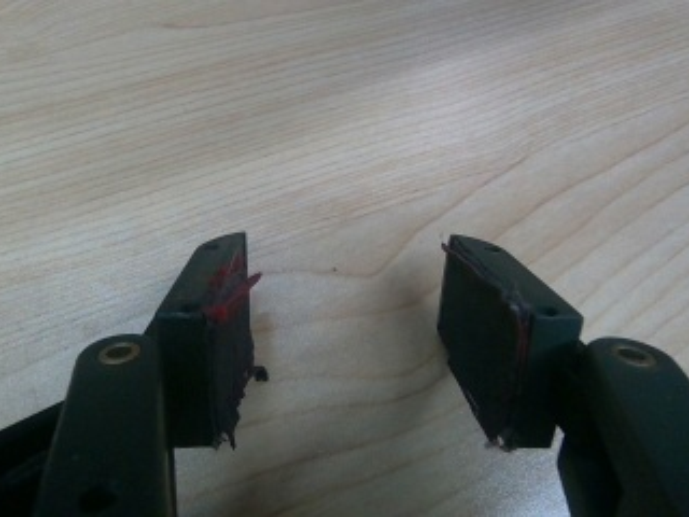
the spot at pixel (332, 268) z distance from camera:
12 cm
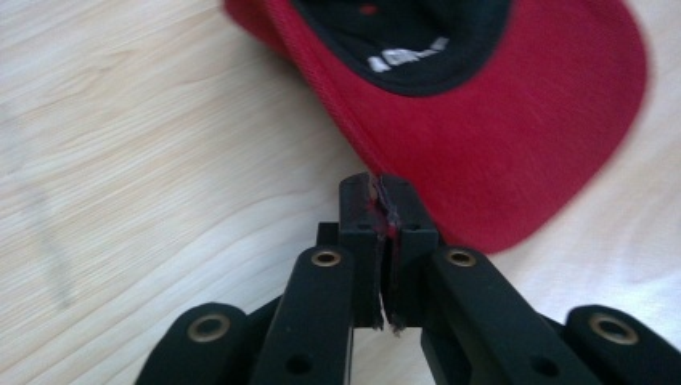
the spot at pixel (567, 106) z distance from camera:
18 cm
